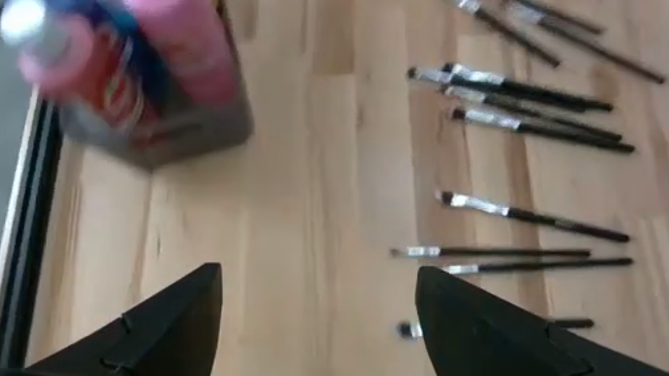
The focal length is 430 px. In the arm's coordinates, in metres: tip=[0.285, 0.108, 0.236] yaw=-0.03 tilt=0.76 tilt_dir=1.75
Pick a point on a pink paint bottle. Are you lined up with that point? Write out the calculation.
Pink paint bottle: pixel (166, 0)
Where the gripper would land, going straight down: (357, 359)
Error right in the picture ~ -0.092 m
Error up in the picture ~ 0.191 m
Picture right, in the arm's axes = (cos(yaw), sin(yaw)) = (cos(-0.03), sin(-0.03)) = (1.000, -0.030)
Picture up, in the arm's axes = (-sin(yaw), cos(yaw)) = (0.030, 1.000)
Move = error right * picture right + error up * picture up = -0.092 * (1.000, -0.030) + 0.191 * (0.030, 1.000) = (-0.086, 0.194) m
Goal = tip + move = (0.285, 0.108) + (-0.086, 0.194) = (0.199, 0.302) m
Distance to move = sqrt((-0.086)**2 + 0.194**2) = 0.212 m
Lined up (within 0.02 m)? 0.212 >= 0.02, so no
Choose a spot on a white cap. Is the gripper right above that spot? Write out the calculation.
White cap: pixel (33, 33)
Where the gripper would land, going straight down: (357, 359)
Error right in the picture ~ -0.155 m
Error up in the picture ~ 0.157 m
Picture right, in the arm's axes = (cos(yaw), sin(yaw)) = (cos(-0.03), sin(-0.03)) = (1.000, -0.030)
Picture up, in the arm's axes = (-sin(yaw), cos(yaw)) = (0.030, 1.000)
Move = error right * picture right + error up * picture up = -0.155 * (1.000, -0.030) + 0.157 * (0.030, 1.000) = (-0.150, 0.162) m
Goal = tip + move = (0.285, 0.108) + (-0.150, 0.162) = (0.135, 0.270) m
Distance to move = sqrt((-0.150)**2 + 0.162**2) = 0.221 m
Lined up (within 0.02 m)? 0.221 >= 0.02, so no
